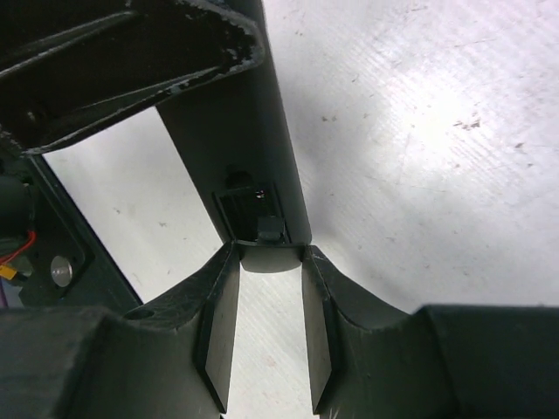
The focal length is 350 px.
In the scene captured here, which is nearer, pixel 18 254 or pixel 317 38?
pixel 317 38

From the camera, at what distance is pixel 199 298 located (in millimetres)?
86

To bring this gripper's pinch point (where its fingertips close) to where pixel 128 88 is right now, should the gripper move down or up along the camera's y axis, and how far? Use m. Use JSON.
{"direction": "up", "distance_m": 0.056}

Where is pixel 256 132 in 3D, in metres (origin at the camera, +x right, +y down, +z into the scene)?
(-0.008, -0.029, 0.133)

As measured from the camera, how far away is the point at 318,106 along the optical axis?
0.720 ft

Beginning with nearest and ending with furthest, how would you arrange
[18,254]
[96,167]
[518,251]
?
1. [518,251]
2. [96,167]
3. [18,254]

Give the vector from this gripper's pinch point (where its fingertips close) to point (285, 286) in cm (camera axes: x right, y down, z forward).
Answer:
(0.8, 3.5, 8.8)

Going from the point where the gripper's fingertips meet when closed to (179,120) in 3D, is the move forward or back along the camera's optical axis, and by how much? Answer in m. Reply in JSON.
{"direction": "back", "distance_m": 0.020}

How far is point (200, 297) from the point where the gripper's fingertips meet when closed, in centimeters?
6.5

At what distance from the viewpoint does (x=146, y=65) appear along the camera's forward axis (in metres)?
0.102

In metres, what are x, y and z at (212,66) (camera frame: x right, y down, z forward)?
(-0.020, -0.043, 0.104)

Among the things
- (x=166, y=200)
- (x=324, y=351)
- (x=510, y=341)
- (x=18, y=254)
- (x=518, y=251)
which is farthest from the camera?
(x=18, y=254)

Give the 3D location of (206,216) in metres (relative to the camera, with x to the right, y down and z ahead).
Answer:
(-0.054, 0.006, 0.260)

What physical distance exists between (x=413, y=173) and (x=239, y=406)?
0.211 meters

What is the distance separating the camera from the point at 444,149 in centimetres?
19.1

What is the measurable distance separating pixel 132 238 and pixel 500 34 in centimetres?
29.2

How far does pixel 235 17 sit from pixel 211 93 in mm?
29

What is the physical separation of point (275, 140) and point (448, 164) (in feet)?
0.359

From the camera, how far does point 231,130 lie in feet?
0.430

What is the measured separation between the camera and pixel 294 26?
0.223m

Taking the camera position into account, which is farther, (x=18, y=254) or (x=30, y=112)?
(x=18, y=254)

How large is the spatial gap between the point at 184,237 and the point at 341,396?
22.2cm

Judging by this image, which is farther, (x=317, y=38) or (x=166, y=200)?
(x=166, y=200)

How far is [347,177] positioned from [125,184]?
0.626ft

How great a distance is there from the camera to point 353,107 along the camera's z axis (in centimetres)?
21.1

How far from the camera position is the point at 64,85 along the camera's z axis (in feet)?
0.333

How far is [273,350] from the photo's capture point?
0.244 meters
